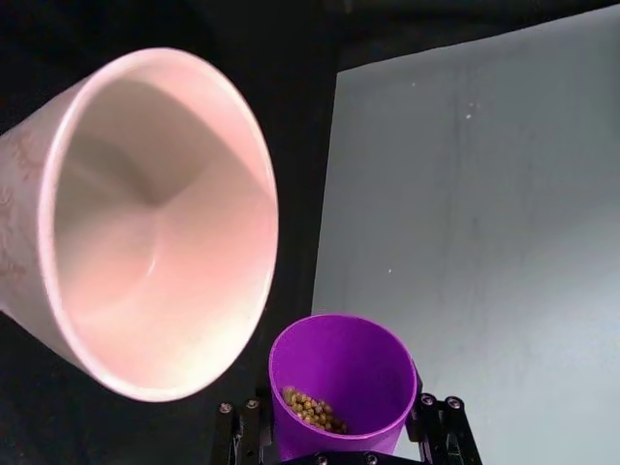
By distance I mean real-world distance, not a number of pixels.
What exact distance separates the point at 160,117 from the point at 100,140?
31 millimetres

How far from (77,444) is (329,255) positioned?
63.4cm

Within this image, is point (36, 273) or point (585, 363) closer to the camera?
point (36, 273)

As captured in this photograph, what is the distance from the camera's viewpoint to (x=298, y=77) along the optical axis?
1.412 feet

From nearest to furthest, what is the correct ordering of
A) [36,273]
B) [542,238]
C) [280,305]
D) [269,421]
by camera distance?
[36,273], [269,421], [280,305], [542,238]

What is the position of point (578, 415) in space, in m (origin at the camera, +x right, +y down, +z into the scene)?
(0.420, 0.284, 0.590)

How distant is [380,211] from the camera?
2.589 ft

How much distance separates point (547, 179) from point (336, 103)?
471mm

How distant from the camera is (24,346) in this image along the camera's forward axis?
0.176m

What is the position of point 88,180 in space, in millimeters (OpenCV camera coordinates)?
(-107, -25, 183)

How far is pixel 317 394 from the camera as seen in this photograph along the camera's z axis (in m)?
0.167

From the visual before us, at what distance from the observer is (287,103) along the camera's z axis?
0.409 meters

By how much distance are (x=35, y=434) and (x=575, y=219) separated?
77.0 cm

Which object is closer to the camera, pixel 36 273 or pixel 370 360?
pixel 36 273

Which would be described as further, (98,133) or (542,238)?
(542,238)

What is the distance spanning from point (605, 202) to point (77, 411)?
0.785 meters

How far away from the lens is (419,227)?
0.751m

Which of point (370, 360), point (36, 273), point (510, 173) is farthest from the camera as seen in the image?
point (510, 173)

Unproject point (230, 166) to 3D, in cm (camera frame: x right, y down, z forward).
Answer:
(-4.2, -3.6, 20.4)

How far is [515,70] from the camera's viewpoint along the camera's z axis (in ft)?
2.480

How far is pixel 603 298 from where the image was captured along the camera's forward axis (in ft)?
2.016

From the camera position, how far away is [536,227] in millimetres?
675

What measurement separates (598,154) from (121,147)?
777 millimetres
